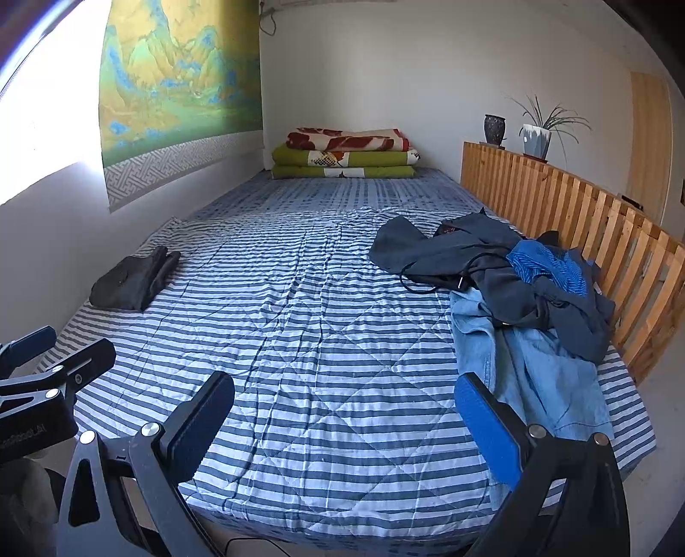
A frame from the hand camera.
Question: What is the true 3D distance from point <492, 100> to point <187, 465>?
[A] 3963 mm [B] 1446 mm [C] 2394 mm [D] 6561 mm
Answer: [C]

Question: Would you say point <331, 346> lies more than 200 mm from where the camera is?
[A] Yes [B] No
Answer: [A]

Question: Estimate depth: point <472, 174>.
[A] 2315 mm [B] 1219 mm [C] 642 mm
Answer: [B]

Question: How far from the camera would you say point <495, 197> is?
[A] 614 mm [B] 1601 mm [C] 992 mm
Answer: [C]

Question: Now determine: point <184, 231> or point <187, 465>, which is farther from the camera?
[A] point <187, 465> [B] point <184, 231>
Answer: [B]

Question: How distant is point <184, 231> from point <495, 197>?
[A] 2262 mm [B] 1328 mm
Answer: [B]

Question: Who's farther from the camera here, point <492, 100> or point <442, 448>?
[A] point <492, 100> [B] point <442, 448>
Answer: [A]

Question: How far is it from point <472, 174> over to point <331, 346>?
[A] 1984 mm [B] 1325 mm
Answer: [B]

